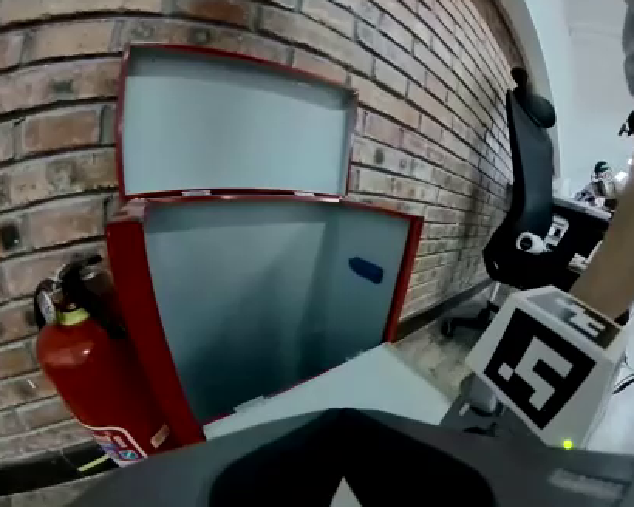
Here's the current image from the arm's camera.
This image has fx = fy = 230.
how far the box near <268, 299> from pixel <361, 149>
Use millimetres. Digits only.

351

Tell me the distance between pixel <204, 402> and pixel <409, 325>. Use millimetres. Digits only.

777

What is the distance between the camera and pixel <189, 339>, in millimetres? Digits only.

341

